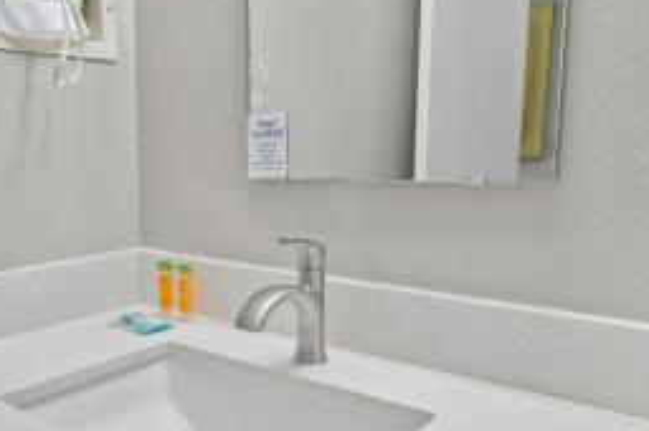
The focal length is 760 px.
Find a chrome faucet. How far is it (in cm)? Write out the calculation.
Pixel: (297, 300)
Edge pixels: (297, 363), (305, 239)
Size in pixels = √((305 - 297)² + (363 - 239)²) = 124 px
Actual size ≈ 15.9 cm
Distance from the camera = focal length × actual size / size in pixels = 760 × 15.9 / 124 = 97.5 cm
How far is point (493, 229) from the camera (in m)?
0.92
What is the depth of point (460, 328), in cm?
94.3
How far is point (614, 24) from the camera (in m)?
0.81
